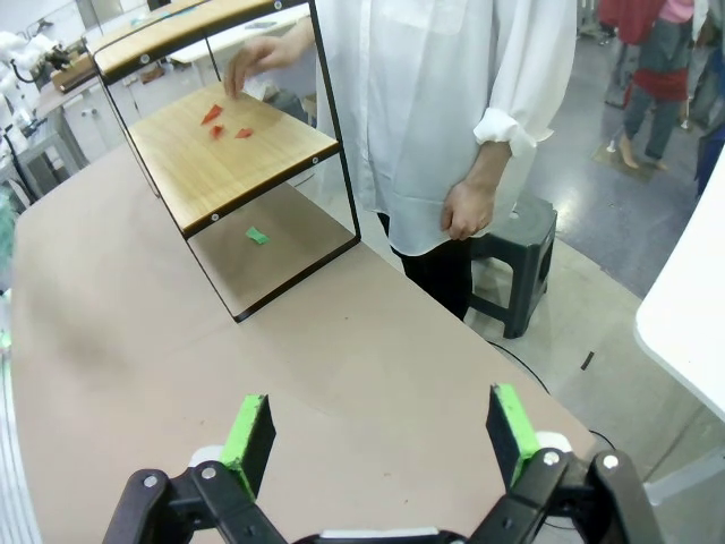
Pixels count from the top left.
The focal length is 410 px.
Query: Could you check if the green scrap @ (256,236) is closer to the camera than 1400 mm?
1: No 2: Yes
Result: 2
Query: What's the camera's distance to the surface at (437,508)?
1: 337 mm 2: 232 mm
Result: 1
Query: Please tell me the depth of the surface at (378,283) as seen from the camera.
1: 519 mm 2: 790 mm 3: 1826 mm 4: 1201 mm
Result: 1
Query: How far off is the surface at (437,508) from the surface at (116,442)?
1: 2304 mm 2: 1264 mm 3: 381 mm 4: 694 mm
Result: 3
